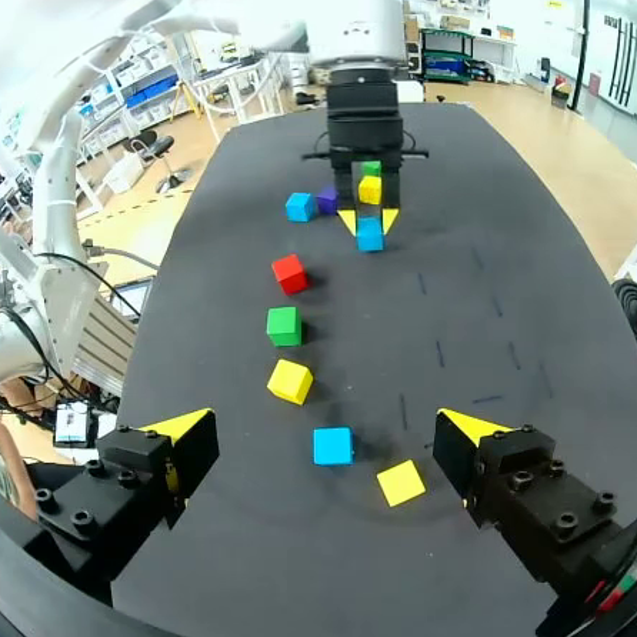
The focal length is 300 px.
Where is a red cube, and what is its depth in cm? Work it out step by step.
Location: (287, 269)
Edges: (284, 258), (296, 292)
Apparent span = √((296 - 284)² + (292 - 258)²) = 36 px
True span ≈ 4.2 cm
Depth = focal length × true span / apparent span = 300 × 4.2 / 36 = 35.0 cm
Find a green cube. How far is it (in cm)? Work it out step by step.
Location: (284, 322)
Edges: (283, 307), (283, 346)
Apparent span = 346 - 307 = 39 px
True span ≈ 4.0 cm
Depth = focal length × true span / apparent span = 300 × 4.0 / 39 = 30.8 cm
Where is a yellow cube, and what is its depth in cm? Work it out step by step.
Location: (290, 382)
Edges: (283, 399), (297, 364)
Apparent span = √((297 - 283)² + (399 - 364)²) = 38 px
True span ≈ 3.4 cm
Depth = focal length × true span / apparent span = 300 × 3.4 / 38 = 26.8 cm
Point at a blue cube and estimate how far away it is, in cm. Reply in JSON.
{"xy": [332, 440], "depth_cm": 23.2}
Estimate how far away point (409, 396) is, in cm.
27.5
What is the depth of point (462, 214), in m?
0.401
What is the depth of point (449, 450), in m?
0.092
